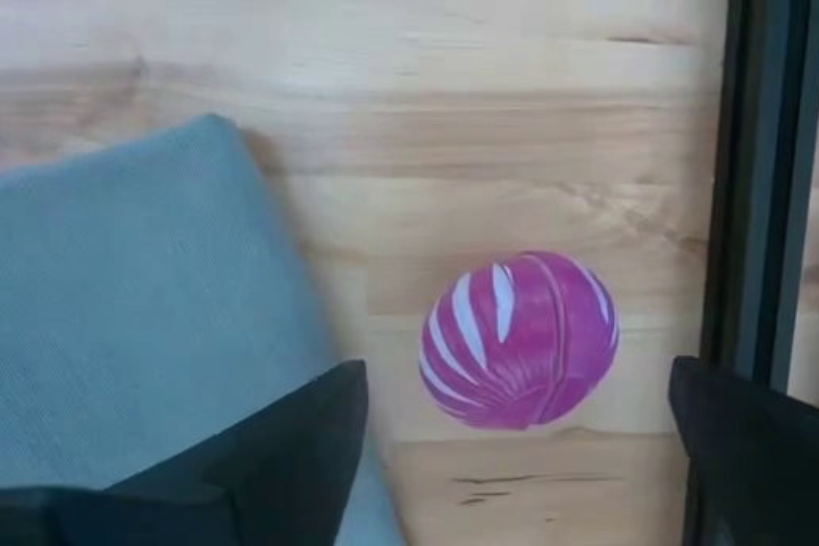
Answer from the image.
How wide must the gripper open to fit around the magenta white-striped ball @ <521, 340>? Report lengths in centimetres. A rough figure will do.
5
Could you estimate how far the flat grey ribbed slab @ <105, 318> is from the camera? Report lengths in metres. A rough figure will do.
0.13
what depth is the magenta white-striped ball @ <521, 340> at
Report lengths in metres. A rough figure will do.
0.12
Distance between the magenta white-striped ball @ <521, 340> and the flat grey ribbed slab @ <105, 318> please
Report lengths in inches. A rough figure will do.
4
